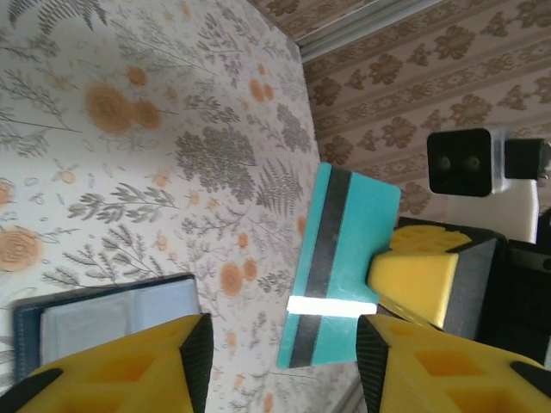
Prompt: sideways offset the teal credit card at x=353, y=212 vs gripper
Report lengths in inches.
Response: 1.2in to the right

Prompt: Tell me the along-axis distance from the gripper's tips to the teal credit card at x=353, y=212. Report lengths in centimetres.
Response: roughly 6.1cm

